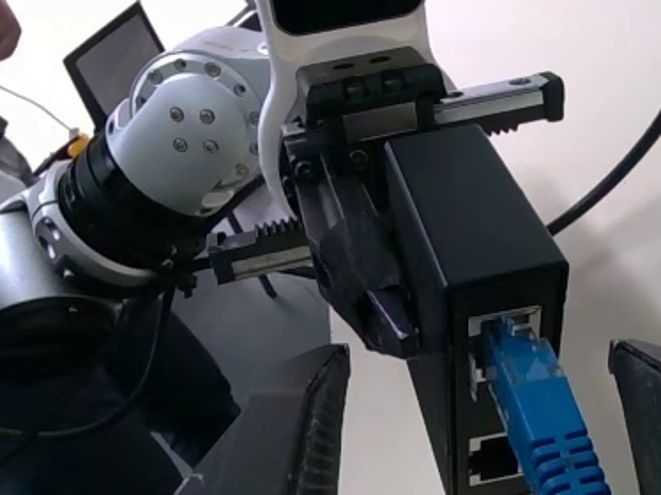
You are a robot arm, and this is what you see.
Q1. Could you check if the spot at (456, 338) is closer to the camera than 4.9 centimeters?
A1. No

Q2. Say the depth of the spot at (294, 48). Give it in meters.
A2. It's 0.196 meters away.

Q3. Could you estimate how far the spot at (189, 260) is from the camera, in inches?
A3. Maybe 13.5 inches.

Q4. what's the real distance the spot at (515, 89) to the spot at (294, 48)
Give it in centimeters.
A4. About 6.1 centimeters, straight-line.

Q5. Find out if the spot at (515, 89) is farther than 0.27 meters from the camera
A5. No

